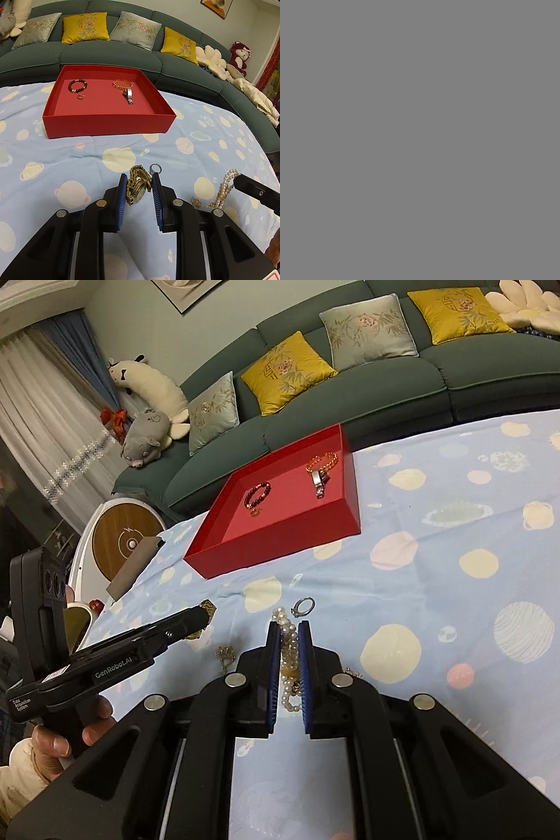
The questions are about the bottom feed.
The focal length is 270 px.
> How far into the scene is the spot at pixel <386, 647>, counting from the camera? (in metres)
0.177
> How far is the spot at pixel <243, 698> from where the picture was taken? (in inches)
2.9
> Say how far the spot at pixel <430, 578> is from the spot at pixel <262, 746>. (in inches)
7.5
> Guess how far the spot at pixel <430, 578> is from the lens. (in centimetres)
19.1
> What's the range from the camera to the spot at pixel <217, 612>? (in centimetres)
32.2
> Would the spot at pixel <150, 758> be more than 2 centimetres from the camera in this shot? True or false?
true
